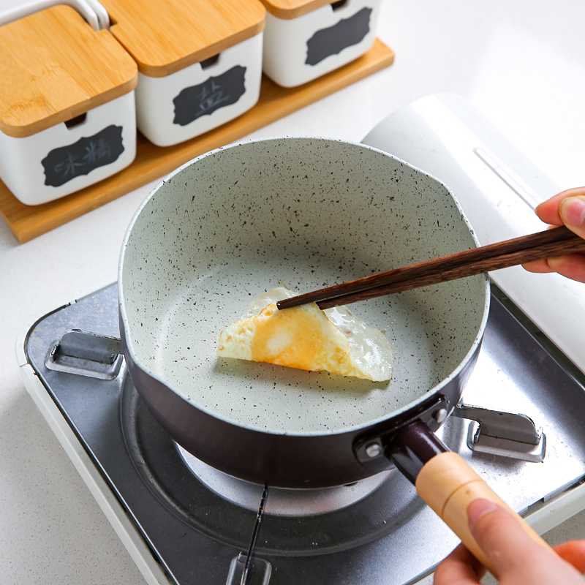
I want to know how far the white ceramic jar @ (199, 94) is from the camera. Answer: Looks like 66.1 cm.
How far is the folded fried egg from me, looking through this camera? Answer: Estimated at 53.2 cm.
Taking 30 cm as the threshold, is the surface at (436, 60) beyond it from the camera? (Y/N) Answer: Y
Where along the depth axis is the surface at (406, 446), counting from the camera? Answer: 43.4 cm or so.
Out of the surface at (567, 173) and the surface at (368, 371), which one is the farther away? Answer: The surface at (567, 173) is the farther one.
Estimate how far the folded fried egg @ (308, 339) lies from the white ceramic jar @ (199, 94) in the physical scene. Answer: I get 20.4 cm.
